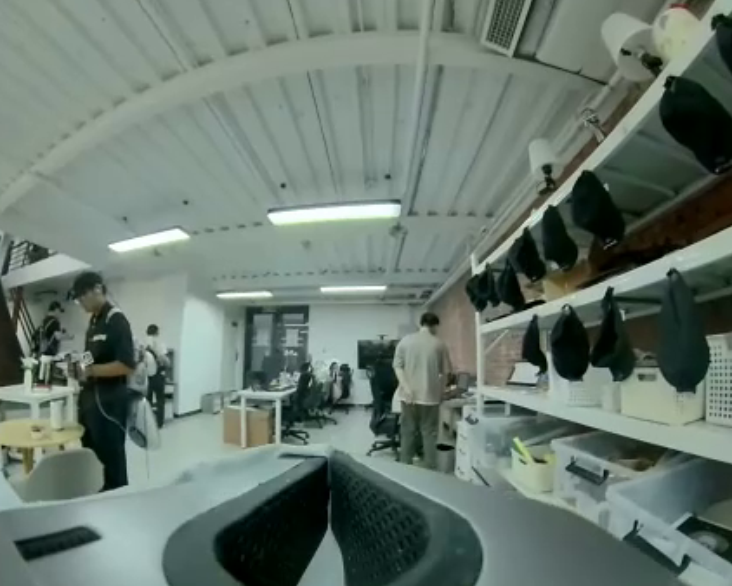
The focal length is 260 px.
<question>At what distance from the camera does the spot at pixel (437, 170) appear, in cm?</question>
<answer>~233.9 cm</answer>
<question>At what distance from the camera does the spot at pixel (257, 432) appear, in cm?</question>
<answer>~286.6 cm</answer>
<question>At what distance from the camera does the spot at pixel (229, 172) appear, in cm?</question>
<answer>~216.7 cm</answer>
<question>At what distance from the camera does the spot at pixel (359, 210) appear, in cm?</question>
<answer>~229.0 cm</answer>
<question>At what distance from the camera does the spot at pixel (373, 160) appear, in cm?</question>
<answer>~221.1 cm</answer>
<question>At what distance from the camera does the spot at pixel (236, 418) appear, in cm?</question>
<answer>~293.0 cm</answer>
